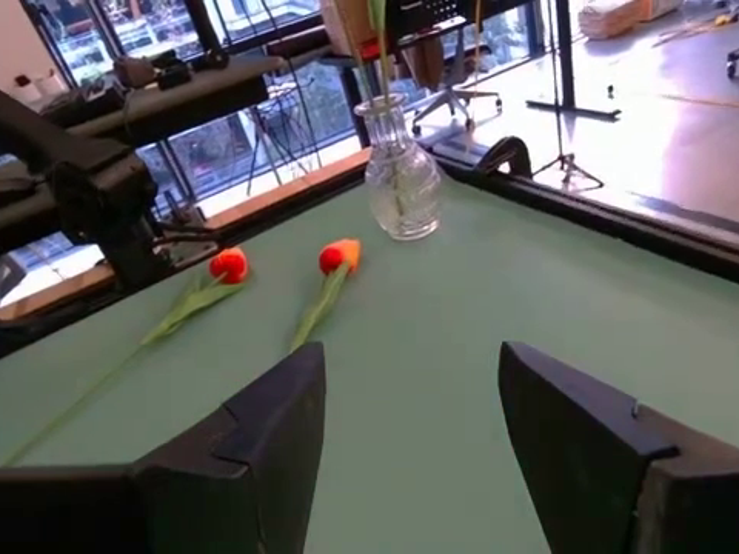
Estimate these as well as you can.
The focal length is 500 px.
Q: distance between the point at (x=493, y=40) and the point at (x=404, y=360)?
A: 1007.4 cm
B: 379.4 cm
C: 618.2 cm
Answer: B
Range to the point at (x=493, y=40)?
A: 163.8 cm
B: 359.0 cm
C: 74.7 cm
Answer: B
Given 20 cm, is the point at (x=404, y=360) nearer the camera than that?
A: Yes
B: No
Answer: B
